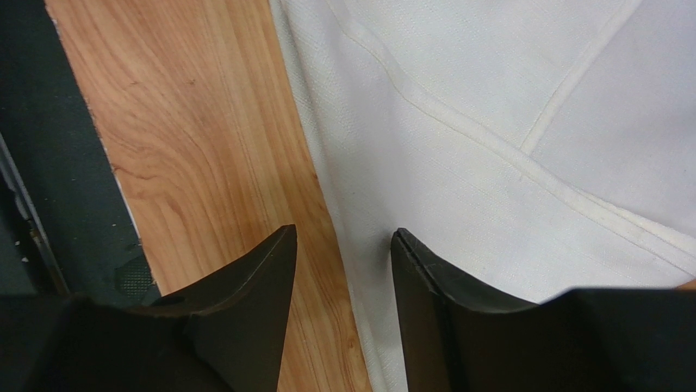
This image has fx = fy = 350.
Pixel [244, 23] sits 5.9 inches from the camera.
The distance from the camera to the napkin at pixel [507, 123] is 7.5 inches.
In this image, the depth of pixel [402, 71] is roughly 6.7 inches.
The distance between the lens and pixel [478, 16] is 7.1 inches.
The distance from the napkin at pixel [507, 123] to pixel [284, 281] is 5.8 inches.
